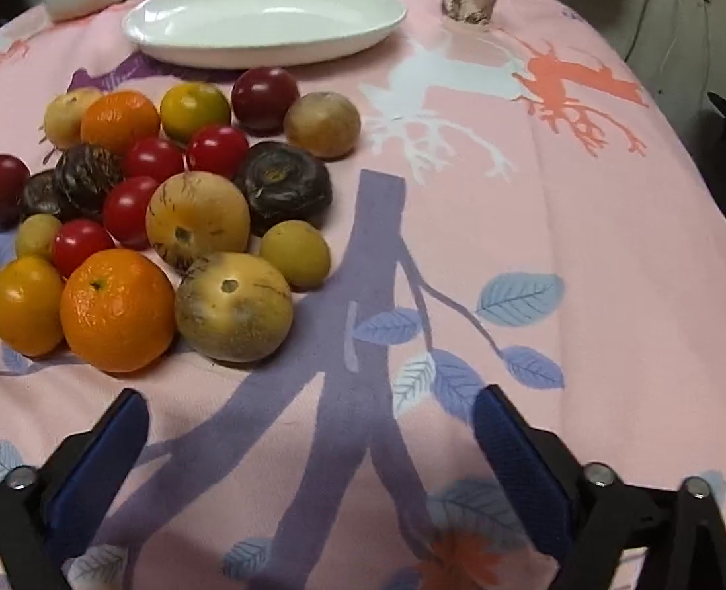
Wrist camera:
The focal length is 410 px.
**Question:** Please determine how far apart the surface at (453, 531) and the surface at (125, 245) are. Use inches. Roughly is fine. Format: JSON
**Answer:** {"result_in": 7}

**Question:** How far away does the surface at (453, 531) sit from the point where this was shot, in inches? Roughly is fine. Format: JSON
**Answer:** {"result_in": 5}

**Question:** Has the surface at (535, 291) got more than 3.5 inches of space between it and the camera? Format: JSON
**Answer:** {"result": true}

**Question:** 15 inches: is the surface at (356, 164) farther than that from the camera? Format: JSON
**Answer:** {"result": false}

